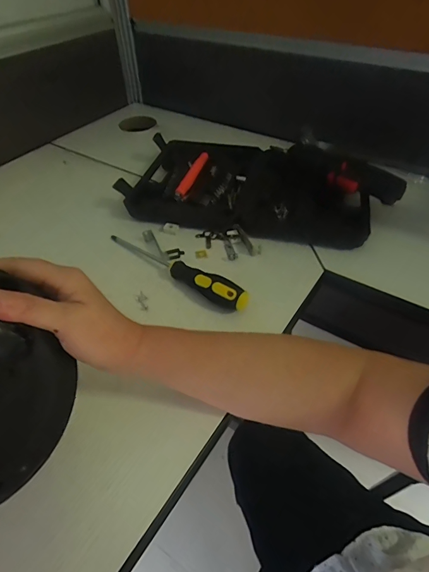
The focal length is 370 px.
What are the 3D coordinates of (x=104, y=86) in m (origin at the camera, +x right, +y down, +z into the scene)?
(-0.246, -0.447, 0.827)

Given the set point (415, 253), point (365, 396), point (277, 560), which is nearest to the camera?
point (365, 396)

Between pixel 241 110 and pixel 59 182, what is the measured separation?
417 mm

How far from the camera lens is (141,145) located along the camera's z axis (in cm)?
72.2

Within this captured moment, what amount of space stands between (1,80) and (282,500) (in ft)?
2.836

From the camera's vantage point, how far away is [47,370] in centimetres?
26.3

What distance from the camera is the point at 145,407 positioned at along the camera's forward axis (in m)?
0.347

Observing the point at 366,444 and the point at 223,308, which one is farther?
the point at 223,308

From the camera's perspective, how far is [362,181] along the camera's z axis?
50.5cm

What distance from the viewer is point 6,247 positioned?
0.514 meters

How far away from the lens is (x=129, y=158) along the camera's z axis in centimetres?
69.6

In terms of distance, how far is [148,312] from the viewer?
42.3 centimetres

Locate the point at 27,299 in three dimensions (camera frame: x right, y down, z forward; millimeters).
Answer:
(-124, 9, 244)

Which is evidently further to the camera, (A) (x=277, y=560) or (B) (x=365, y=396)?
(A) (x=277, y=560)

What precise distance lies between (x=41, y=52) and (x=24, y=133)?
165mm

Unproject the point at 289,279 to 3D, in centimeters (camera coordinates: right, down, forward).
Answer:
(9.6, -0.8, 47.3)

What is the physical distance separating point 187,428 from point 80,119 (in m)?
0.745

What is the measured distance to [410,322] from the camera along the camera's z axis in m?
0.449

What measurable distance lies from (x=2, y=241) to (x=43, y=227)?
0.058 meters

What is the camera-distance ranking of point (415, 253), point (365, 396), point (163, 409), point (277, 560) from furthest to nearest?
1. point (415, 253)
2. point (277, 560)
3. point (163, 409)
4. point (365, 396)

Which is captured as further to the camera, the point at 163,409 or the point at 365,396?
the point at 163,409

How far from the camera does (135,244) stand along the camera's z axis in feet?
1.639

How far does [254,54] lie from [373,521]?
2.405 feet
